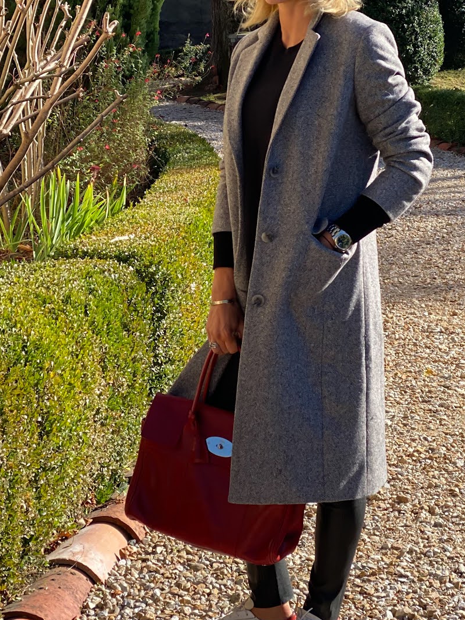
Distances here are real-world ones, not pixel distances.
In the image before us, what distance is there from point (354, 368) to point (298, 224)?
35cm

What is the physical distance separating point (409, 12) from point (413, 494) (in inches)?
497

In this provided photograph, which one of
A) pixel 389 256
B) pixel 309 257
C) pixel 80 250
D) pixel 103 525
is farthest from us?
pixel 389 256

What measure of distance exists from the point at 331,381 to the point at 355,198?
1.37 feet

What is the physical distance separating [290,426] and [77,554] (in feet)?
3.90

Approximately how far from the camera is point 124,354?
382 centimetres

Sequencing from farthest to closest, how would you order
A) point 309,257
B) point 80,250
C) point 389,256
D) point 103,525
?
point 389,256, point 80,250, point 103,525, point 309,257

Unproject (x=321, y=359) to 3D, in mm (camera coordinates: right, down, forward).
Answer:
(201, 110, 2500)

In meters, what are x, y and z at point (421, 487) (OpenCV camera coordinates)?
(0.68, 0.64, 4.03)

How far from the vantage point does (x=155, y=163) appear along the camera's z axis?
787 centimetres

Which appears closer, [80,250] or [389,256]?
[80,250]

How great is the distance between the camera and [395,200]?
7.93 feet

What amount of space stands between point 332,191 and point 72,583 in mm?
1465

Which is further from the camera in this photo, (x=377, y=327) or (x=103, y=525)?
(x=103, y=525)

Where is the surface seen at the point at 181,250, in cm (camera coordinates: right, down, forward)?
(-21, -24, 448)

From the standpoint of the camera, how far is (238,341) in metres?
2.68

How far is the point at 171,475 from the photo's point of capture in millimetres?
2666

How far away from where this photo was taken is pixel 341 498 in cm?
254

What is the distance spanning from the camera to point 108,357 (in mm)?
3691

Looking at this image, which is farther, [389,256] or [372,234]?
[389,256]

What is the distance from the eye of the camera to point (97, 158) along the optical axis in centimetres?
663

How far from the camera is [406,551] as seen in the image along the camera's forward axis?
3.54 m

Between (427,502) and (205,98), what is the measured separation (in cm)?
1328
